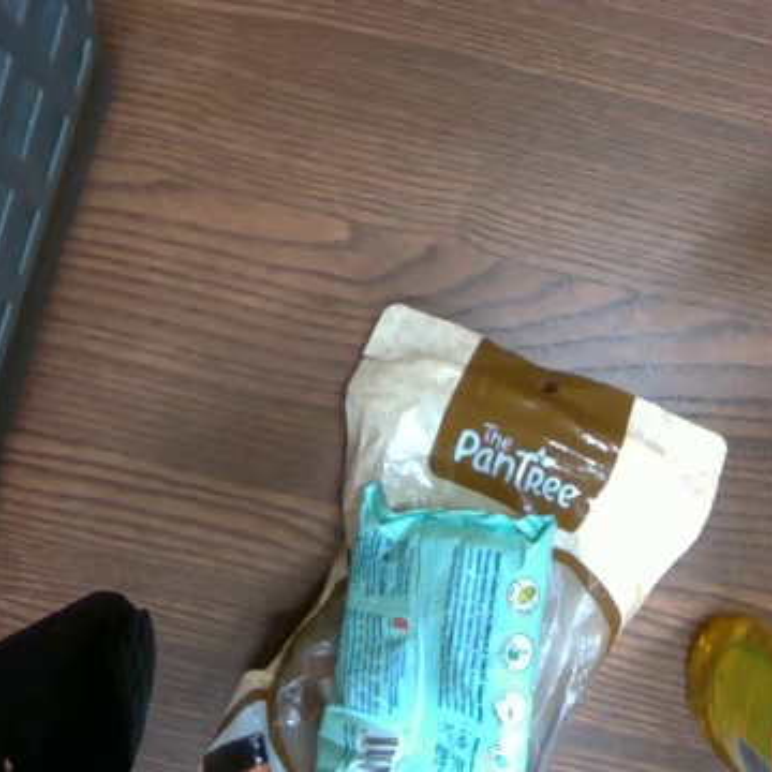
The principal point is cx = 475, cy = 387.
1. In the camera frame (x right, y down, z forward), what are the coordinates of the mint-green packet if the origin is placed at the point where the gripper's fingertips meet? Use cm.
(-1.4, 8.0, 15.0)
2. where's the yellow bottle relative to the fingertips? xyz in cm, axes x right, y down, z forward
(10.6, 7.3, 16.8)
